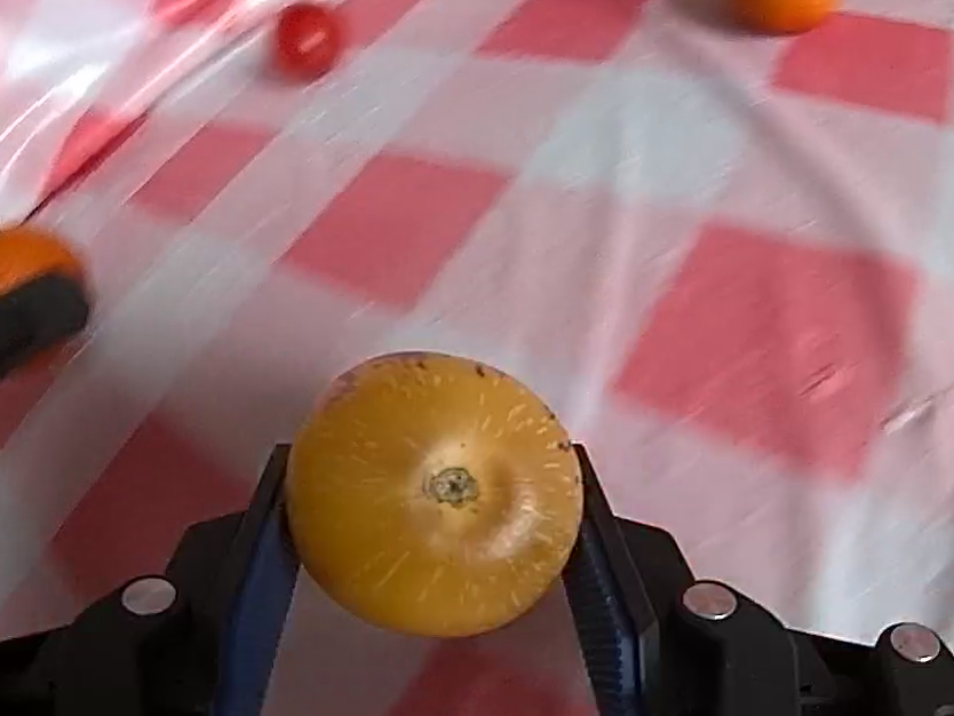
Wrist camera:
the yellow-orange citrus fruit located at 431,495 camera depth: 9 centimetres
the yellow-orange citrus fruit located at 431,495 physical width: 4 centimetres
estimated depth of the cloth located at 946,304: 12 centimetres
